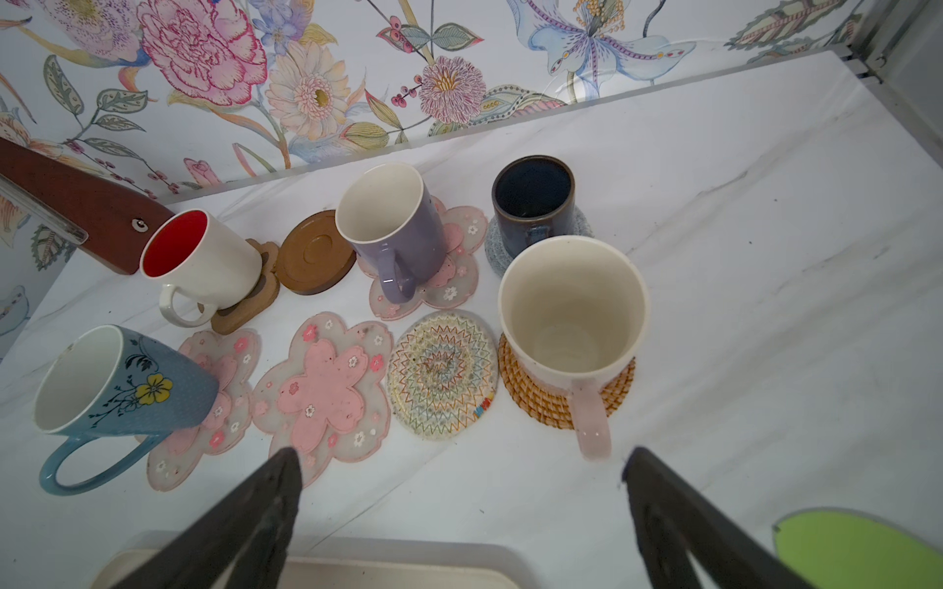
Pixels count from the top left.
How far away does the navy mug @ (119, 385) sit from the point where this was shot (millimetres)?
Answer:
From where the picture was taken, the navy mug @ (119, 385) is about 260 mm away.
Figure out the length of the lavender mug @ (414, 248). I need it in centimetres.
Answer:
The span of the lavender mug @ (414, 248) along its longest direction is 11.5 cm.
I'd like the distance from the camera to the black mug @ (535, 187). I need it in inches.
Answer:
The z-distance from the camera to the black mug @ (535, 187) is 11.3 in.
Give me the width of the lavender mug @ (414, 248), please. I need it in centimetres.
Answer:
For the lavender mug @ (414, 248), the width is 7.6 cm.
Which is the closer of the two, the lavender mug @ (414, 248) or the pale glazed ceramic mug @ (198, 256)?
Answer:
Between the lavender mug @ (414, 248) and the pale glazed ceramic mug @ (198, 256), the one closer to the camera is the lavender mug.
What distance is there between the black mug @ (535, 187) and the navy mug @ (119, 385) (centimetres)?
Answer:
Between the black mug @ (535, 187) and the navy mug @ (119, 385), the distance is 36.9 cm.
